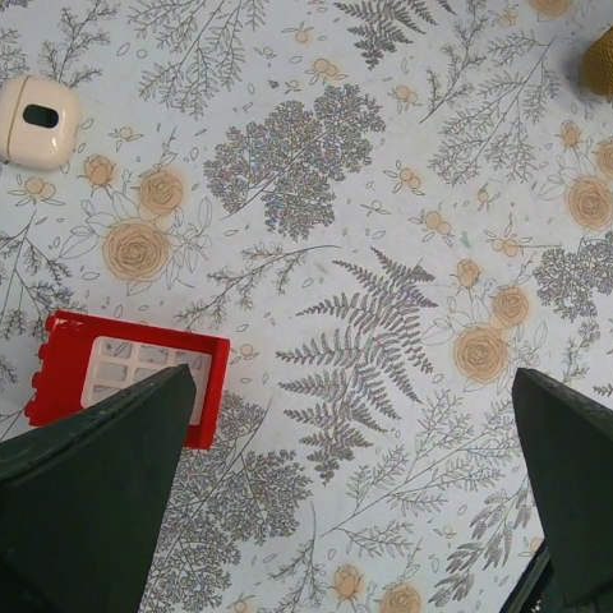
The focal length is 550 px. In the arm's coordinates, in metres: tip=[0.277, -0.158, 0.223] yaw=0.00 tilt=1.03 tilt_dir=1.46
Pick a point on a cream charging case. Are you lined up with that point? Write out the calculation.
Cream charging case: at (37, 107)
Going straight down, the gripper lands at: (289, 388)
Error right in the picture ≈ -0.153 m
Error up in the picture ≈ 0.159 m
Picture right, in the arm's axes = (cos(yaw), sin(yaw)) = (cos(0.00), sin(0.00)) = (1.000, 0.000)
Picture up, in the arm's axes = (-sin(yaw), cos(yaw)) = (0.000, 1.000)
Move = error right × picture right + error up × picture up = -0.153 × (1.000, 0.000) + 0.159 × (0.000, 1.000) = (-0.153, 0.159) m
Goal = tip + move = (0.277, -0.158) + (-0.153, 0.159) = (0.124, 0.001) m
Length of the move = √((-0.153)² + 0.159²) = 0.221 m
Lined up (within 0.02 m)? 0.221 ≥ 0.02, so no
